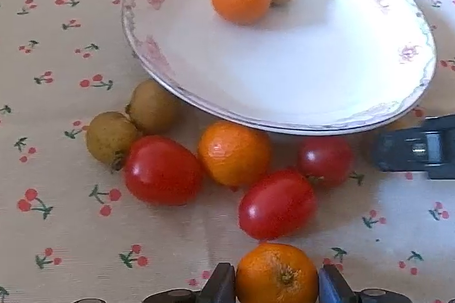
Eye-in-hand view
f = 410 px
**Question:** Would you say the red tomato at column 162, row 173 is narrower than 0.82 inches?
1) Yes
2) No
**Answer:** 2)

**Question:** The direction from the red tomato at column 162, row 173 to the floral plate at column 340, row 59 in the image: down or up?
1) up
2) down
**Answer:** 1)

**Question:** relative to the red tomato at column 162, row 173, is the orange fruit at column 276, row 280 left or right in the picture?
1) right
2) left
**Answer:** 1)

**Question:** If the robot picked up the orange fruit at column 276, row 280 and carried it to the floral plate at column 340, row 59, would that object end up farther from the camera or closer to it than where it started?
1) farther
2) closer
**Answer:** 1)

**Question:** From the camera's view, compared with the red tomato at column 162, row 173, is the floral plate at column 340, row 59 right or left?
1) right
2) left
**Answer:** 1)

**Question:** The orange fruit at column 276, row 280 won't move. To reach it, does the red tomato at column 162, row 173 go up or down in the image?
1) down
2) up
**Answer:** 1)

